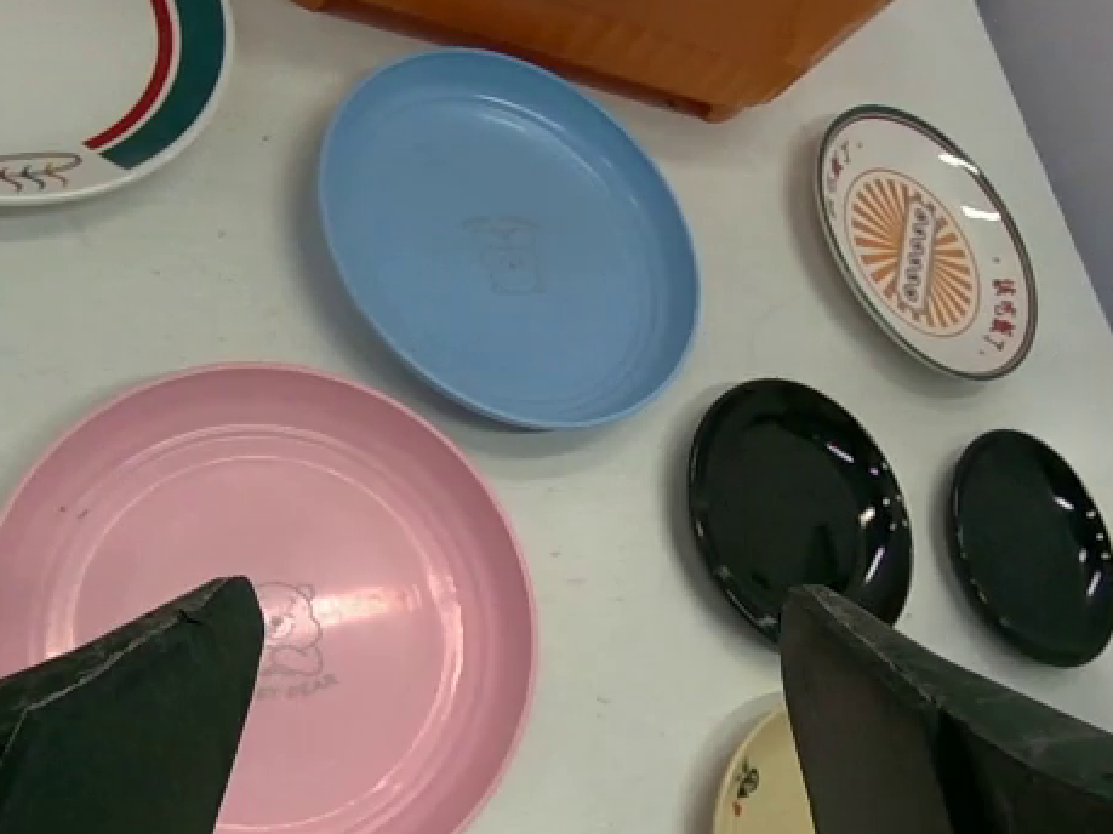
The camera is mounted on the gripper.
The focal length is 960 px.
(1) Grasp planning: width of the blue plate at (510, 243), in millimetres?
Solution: 199 mm.
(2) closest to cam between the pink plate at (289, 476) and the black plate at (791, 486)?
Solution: The pink plate.
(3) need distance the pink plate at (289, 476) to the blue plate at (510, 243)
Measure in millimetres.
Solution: 169 mm.
